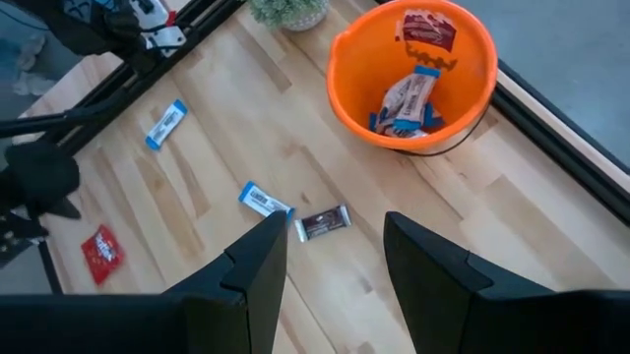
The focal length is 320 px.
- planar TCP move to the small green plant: 2.7 in to the left, 4.3 in up.
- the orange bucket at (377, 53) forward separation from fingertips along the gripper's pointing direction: 13.1 in.
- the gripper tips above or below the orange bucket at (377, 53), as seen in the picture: Below.
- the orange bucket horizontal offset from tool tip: 2.7 in to the right.
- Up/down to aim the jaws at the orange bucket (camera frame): Up.
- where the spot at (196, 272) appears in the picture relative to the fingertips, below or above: Below.
